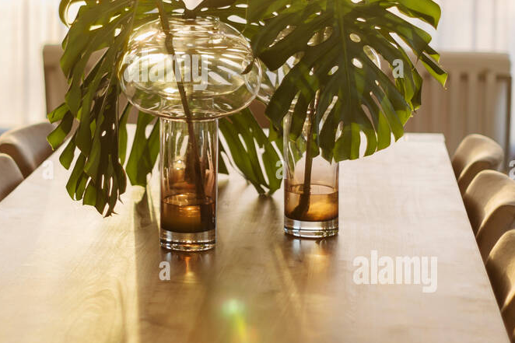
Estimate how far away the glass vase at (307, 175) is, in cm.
220.7
